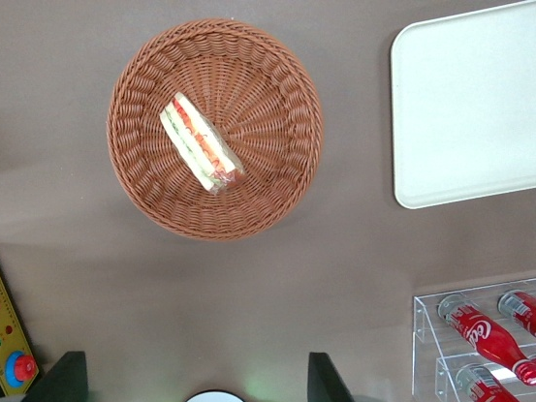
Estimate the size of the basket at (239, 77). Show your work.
True size ~ 29.0 cm
Opposite edges: (215, 19), (215, 239)
Apparent size = 239 - 19 = 220 px
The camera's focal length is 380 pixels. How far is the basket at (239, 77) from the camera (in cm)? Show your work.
Distance from the camera = focal length * true size / apparent size = 380 * 29.0 / 220 = 50.1 cm
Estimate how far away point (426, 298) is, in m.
0.67
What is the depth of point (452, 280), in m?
0.66
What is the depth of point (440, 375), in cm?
72.8
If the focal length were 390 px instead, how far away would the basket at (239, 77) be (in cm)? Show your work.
Distance from the camera = focal length * true size / apparent size = 390 * 29.0 / 220 = 51.4 cm
